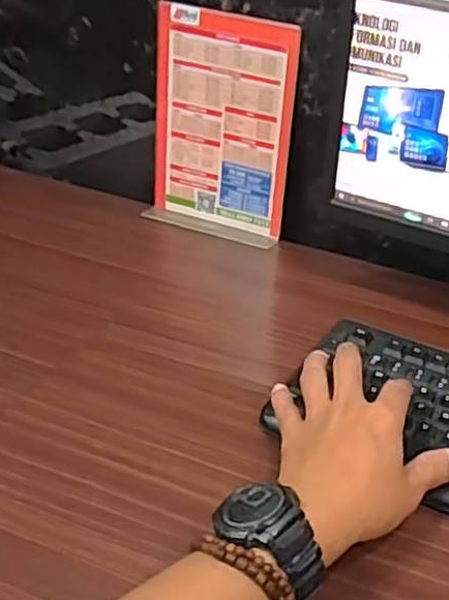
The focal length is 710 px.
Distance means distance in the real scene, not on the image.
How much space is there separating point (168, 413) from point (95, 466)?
76 mm

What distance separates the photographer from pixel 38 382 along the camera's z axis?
0.562 m

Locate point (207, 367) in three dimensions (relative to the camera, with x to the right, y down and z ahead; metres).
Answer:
(-0.012, 0.057, 0.595)

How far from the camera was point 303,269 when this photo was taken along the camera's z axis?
723mm

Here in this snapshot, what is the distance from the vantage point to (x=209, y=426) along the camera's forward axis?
53.4 cm

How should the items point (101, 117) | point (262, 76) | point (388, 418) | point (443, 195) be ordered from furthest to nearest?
point (101, 117)
point (262, 76)
point (443, 195)
point (388, 418)

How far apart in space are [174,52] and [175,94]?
41 millimetres

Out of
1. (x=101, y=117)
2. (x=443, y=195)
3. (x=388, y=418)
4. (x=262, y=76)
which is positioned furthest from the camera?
(x=101, y=117)

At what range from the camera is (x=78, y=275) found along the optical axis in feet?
2.308

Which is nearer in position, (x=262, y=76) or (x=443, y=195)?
(x=443, y=195)

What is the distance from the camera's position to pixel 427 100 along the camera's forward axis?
1.809 ft

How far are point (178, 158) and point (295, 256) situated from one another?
168mm

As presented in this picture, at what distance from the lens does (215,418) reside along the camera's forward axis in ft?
1.779

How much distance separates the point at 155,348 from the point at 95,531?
0.655ft

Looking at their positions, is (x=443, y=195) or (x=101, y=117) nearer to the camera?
(x=443, y=195)

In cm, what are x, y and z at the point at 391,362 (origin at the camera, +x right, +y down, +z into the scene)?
(13.4, 5.0, 55.1)

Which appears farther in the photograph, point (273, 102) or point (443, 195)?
point (273, 102)

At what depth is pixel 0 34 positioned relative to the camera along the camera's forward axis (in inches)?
34.09

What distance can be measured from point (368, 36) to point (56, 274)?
355mm

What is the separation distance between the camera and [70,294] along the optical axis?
26.46 inches

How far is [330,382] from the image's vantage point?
0.469m

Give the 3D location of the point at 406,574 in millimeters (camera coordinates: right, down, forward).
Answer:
(109, 165, 405)

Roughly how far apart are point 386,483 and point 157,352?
0.868ft
